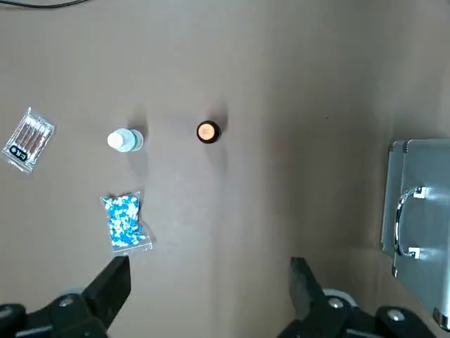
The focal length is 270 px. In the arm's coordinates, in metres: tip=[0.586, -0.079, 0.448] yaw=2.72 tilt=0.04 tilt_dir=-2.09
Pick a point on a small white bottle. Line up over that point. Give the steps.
Small white bottle: at (124, 140)
Going straight down, the gripper lands at: (225, 177)
Gap right in the image ≈ -0.189 m
Gap up in the image ≈ 0.080 m
Image right, in the arm's axes = (cos(yaw), sin(yaw)) = (cos(2.72), sin(2.72)) = (-0.912, 0.409)
Image up, in the arm's axes = (-sin(yaw), cos(yaw)) = (-0.409, -0.912)
Move = gap right · image right + gap up · image up = -0.189 · (-0.912, 0.409) + 0.080 · (-0.409, -0.912) = (0.140, -0.150) m
Goal = tip + move = (0.586, -0.079) + (0.140, -0.150) = (0.726, -0.229) m
Distance to move = √(0.140² + (-0.150)²) = 0.205 m
Lined up to begin with (within 0.02 m)? 0.205 ≥ 0.02, so no
